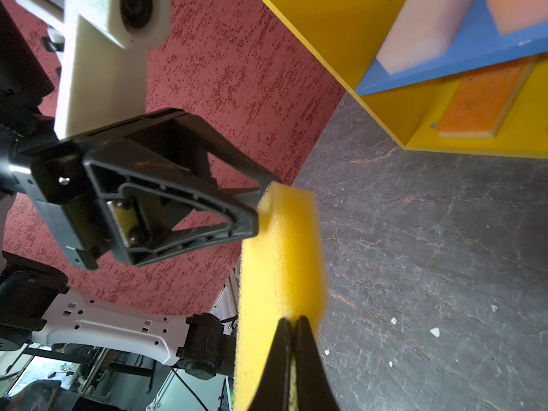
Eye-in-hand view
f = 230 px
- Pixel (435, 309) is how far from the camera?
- 24.8cm
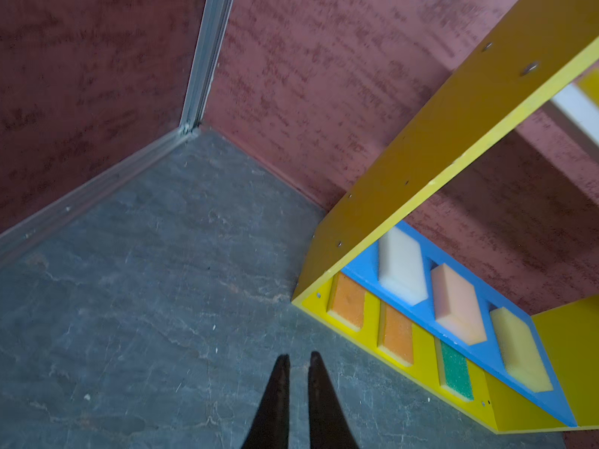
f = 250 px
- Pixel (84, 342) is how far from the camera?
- 28.8cm
